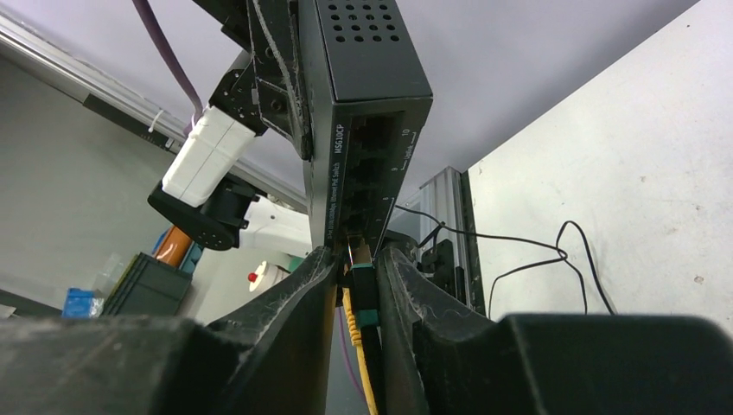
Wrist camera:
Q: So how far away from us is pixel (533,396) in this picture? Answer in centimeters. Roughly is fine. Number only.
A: 3
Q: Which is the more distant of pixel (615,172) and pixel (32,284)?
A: pixel (32,284)
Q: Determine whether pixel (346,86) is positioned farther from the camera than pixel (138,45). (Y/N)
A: N.
